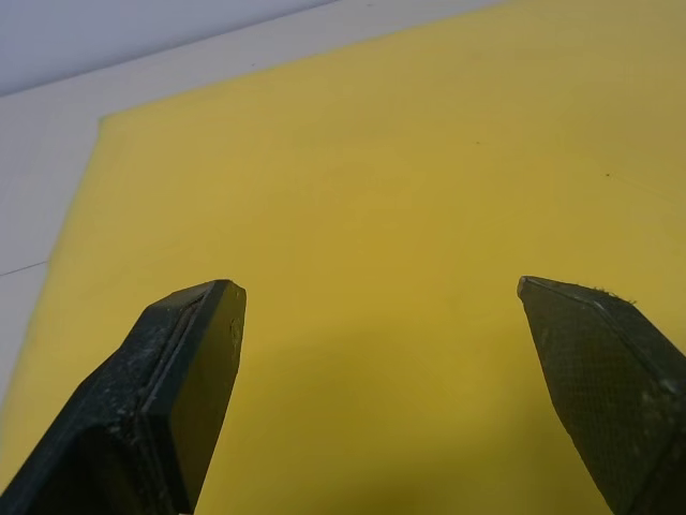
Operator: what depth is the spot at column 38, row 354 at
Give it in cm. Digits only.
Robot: 16.7
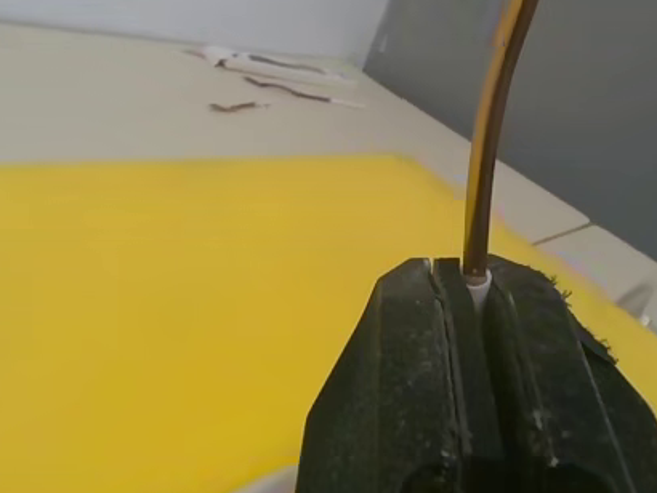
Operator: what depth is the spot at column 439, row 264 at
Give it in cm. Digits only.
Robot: 8.3
